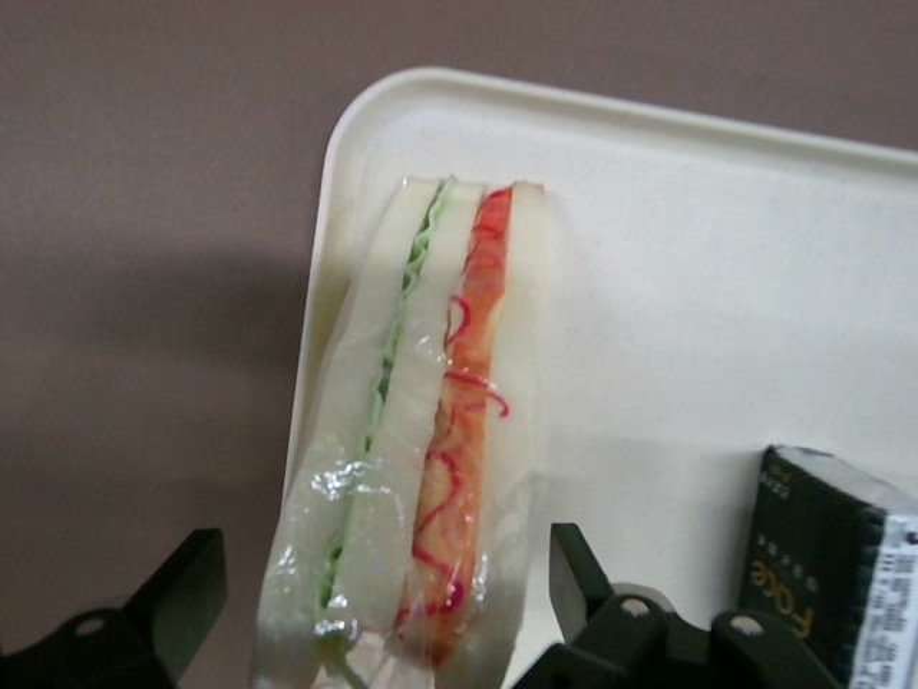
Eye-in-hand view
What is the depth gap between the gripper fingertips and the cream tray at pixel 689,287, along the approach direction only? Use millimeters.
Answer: 39 mm more.
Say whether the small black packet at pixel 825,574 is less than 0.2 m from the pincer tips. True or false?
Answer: True.
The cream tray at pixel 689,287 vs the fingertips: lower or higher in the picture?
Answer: The cream tray at pixel 689,287 is higher in the picture.
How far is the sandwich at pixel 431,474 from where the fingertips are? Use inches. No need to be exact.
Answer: Close to 2 in.
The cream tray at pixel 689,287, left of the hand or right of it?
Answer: Going by the photo, right.
